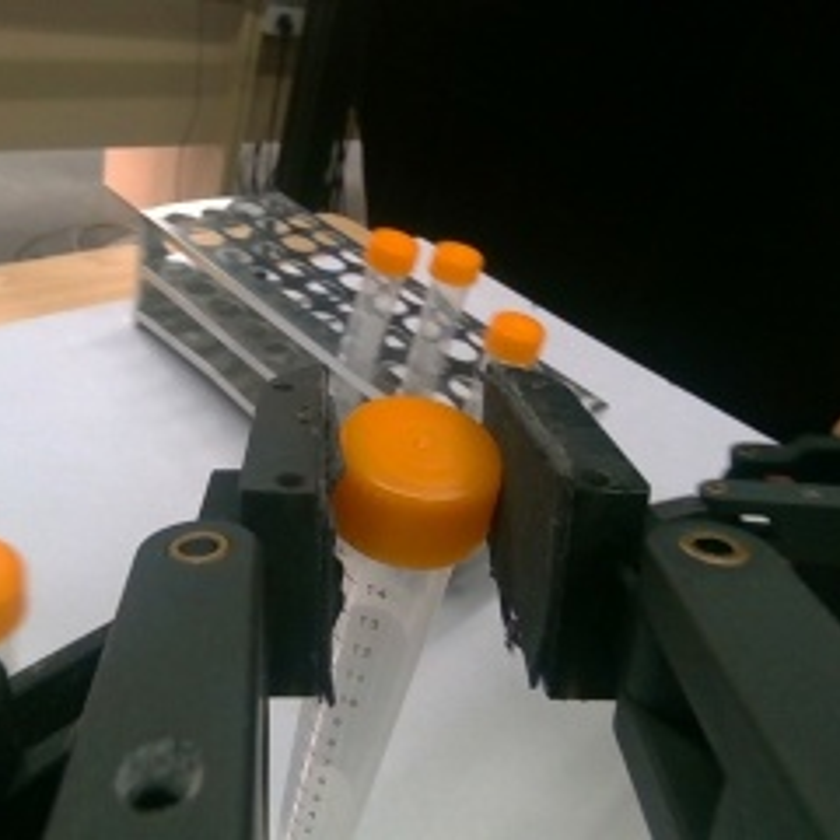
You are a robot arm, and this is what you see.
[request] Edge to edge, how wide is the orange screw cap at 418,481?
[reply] Around 19 mm across.
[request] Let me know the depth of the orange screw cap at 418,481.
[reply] It's roughly 94 mm from the lens.
